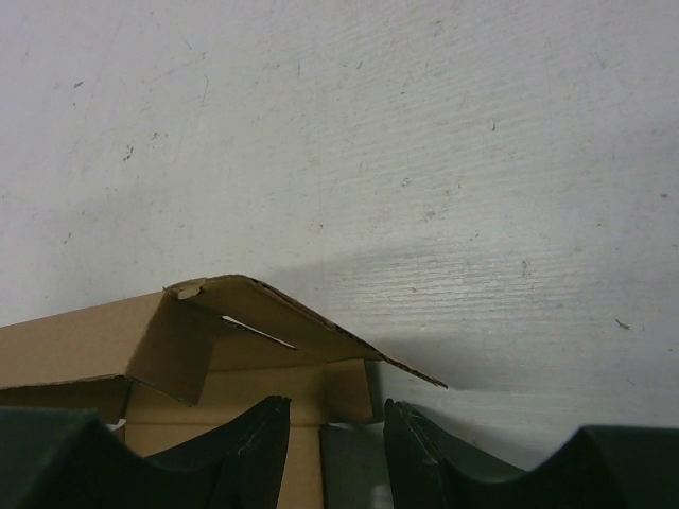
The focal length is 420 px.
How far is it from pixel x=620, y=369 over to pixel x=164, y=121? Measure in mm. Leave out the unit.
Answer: 259
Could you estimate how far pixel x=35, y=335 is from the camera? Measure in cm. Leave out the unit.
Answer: 13
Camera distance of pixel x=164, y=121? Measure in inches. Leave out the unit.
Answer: 10
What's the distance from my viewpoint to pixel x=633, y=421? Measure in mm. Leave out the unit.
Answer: 114
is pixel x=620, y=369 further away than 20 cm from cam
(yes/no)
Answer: No
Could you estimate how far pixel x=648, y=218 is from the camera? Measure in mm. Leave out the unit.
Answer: 121
